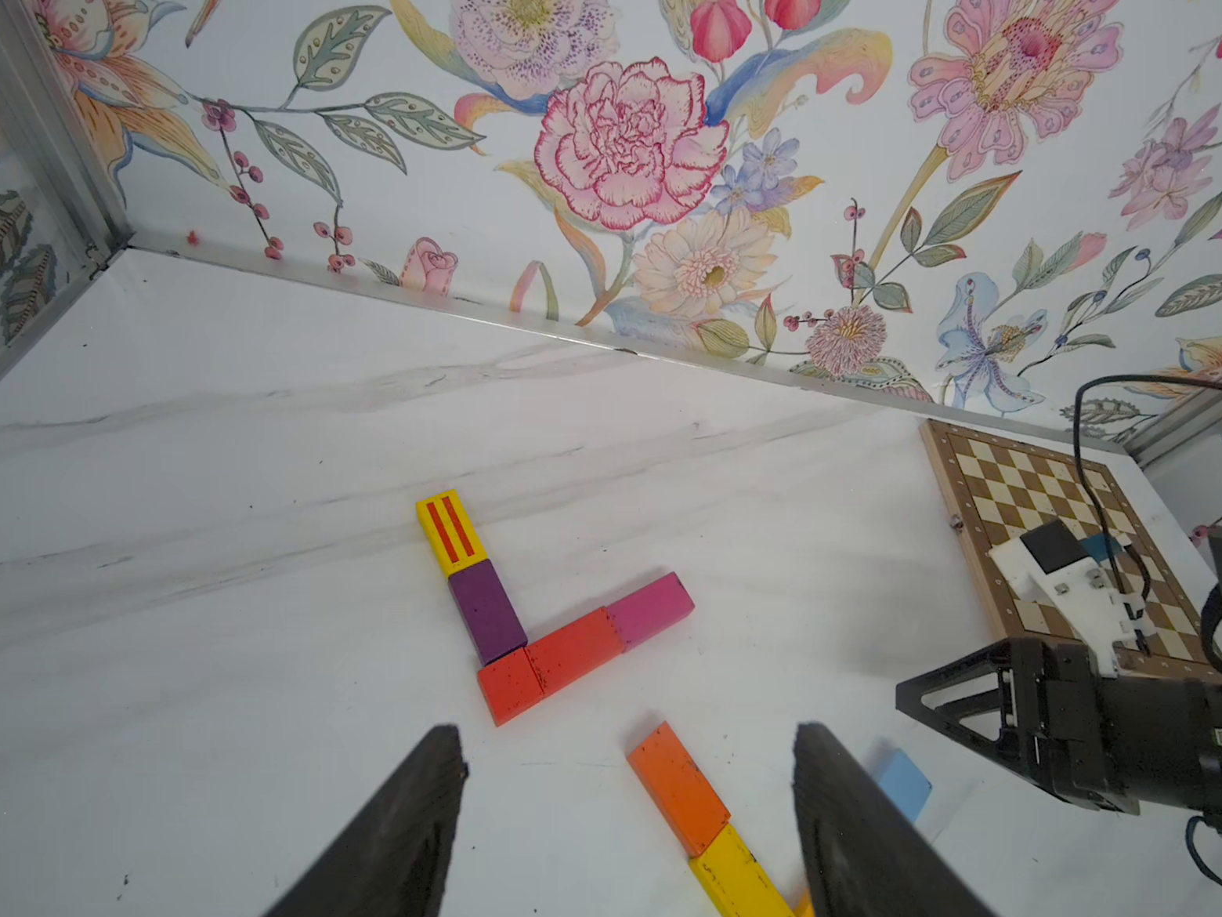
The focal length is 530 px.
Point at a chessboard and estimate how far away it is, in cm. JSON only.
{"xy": [1009, 484], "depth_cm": 54.4}
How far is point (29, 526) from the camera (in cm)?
30.7
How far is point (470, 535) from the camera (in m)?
0.359
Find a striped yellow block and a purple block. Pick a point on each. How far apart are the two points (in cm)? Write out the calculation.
Striped yellow block: pixel (445, 520), depth ~ 36.0 cm
Purple block: pixel (482, 599), depth ~ 33.7 cm
Offset in the image plane ~ 5.4 cm
Depth offset = 36.0 - 33.7 = 2.3 cm
Total distance = sqrt(offset in the image plane**2 + depth offset**2) = sqrt(5.4**2 + 2.3**2) = 5.9 cm
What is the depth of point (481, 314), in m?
0.526
